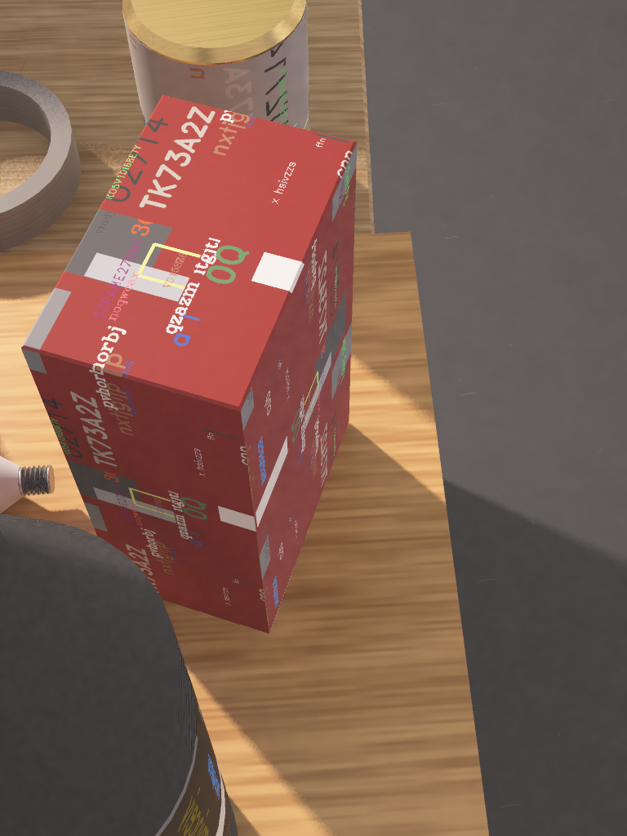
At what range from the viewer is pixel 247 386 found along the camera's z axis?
30.3cm

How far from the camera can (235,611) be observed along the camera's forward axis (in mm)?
433

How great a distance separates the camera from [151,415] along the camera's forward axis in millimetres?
319

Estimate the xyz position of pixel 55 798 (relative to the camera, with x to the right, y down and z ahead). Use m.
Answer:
(-0.048, 0.071, 0.217)

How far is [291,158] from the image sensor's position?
13.50 inches

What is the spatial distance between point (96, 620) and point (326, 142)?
0.180 meters

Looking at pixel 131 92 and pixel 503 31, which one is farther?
pixel 503 31

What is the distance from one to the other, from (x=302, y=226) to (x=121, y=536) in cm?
13.8

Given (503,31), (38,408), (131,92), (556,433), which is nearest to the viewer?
(38,408)

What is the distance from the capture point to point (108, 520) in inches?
15.61

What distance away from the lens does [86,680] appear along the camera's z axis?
21.4 centimetres

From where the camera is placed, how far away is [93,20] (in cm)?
61.7

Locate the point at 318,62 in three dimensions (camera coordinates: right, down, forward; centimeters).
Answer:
(0.3, -18.2, 59.9)

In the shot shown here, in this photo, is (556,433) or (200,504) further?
(556,433)

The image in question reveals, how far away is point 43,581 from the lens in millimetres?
207

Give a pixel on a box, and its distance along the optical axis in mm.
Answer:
[207, 353], 308 mm

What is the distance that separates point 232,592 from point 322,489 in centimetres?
7.0

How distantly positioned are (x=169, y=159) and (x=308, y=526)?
0.563 ft
